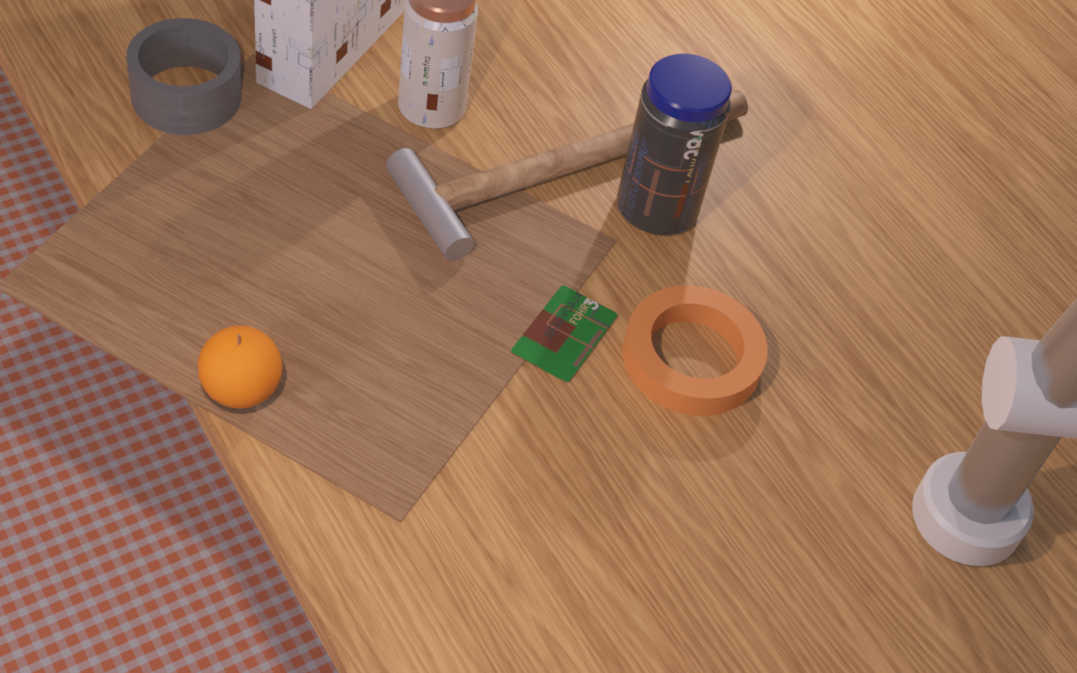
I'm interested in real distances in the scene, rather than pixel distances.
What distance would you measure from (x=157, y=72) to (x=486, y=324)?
39.3 centimetres

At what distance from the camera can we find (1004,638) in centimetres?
117.1

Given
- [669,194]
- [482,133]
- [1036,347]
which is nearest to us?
[1036,347]

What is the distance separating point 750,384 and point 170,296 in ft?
1.525

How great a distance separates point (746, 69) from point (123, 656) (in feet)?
3.031

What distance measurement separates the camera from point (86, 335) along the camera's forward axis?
1.235 meters

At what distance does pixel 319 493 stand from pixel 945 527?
465 millimetres

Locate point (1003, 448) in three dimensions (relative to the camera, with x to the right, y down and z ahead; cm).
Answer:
(32.7, 7.9, 112.3)

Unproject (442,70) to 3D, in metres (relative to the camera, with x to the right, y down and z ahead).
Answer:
(-0.082, -0.227, 1.359)

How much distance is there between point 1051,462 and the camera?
4.187ft

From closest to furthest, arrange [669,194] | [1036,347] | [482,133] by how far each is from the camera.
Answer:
[1036,347] → [669,194] → [482,133]

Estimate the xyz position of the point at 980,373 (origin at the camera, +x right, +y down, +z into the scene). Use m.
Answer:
(0.367, 0.030, 1.324)

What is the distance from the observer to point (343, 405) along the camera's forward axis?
4.015 feet

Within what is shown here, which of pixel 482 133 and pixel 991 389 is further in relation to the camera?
pixel 482 133

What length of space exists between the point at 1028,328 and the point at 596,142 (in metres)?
0.404

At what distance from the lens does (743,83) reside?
4.947 feet

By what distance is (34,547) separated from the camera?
1823mm

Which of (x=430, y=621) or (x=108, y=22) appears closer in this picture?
(x=430, y=621)

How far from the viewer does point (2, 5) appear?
1450 mm

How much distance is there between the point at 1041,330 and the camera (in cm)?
136.2

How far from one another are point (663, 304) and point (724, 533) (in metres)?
0.204

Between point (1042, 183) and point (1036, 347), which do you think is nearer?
point (1036, 347)

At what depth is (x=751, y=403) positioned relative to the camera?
50.22 inches
